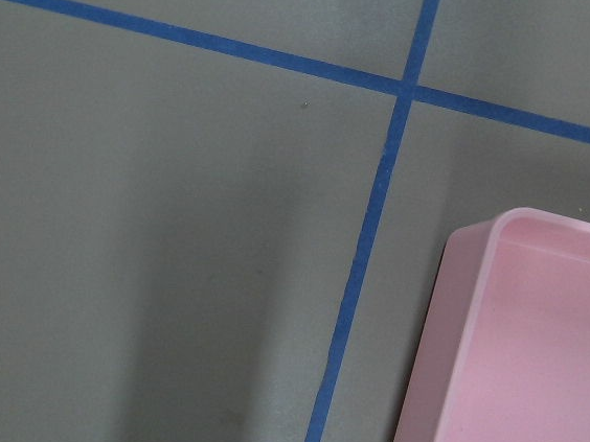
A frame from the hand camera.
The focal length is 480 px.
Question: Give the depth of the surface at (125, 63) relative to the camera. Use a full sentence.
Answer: The estimated depth of the surface at (125, 63) from the camera is 0.322 m.

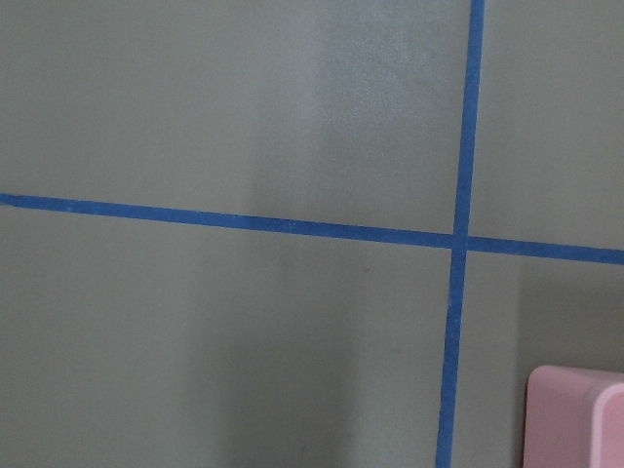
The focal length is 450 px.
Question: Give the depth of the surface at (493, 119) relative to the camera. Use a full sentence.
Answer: The estimated depth of the surface at (493, 119) from the camera is 0.318 m.

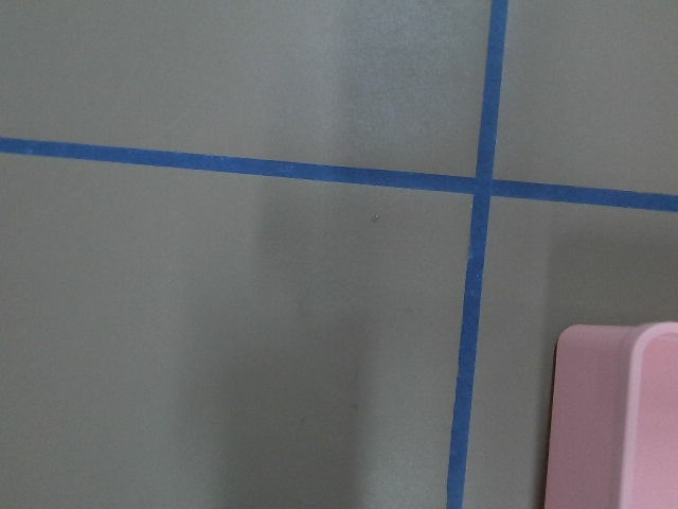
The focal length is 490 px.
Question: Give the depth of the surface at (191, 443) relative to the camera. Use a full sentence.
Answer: The estimated depth of the surface at (191, 443) from the camera is 0.296 m.

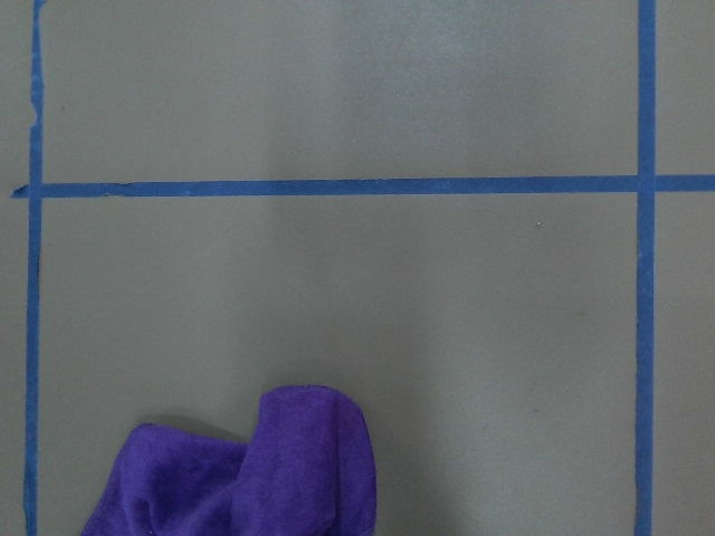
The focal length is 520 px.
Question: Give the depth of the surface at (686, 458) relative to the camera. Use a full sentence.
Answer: The estimated depth of the surface at (686, 458) from the camera is 0.302 m.

